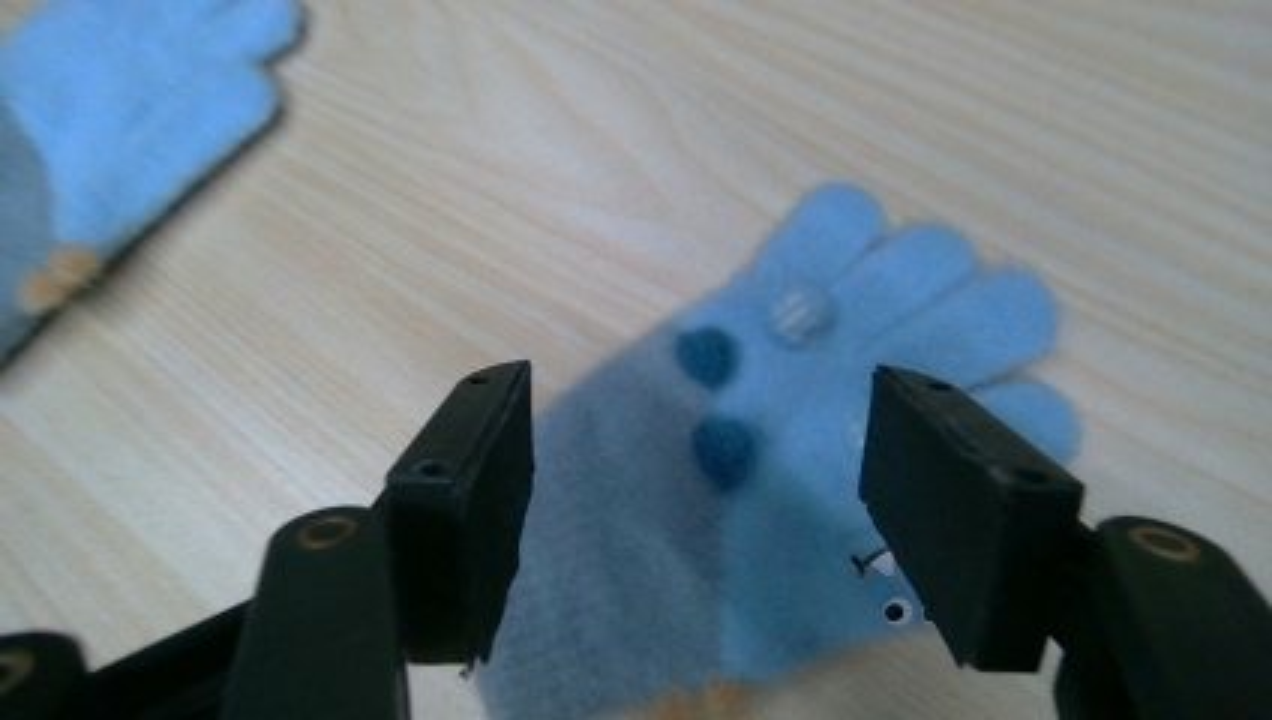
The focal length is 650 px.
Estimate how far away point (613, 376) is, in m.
0.132
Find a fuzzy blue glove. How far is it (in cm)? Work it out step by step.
Pixel: (709, 574)
Opposite edges: (639, 344), (877, 633)
Size in the image = sqrt((877 - 639)^2 + (633 - 344)^2) = 374 px
Actual size ≈ 7.1 cm
Depth = focal length * actual size / size in the image = 650 * 7.1 / 374 = 12.3 cm
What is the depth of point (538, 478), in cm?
12.7
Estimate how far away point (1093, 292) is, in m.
0.137
